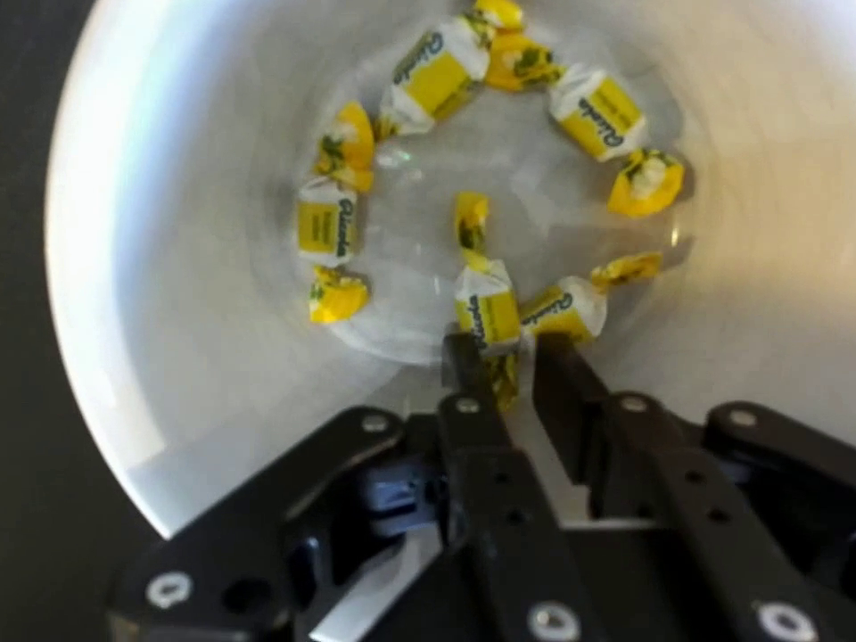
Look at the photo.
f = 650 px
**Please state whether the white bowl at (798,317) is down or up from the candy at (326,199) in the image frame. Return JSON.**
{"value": "down"}

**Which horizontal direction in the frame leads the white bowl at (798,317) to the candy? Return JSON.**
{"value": "left"}

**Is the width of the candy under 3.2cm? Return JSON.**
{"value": true}

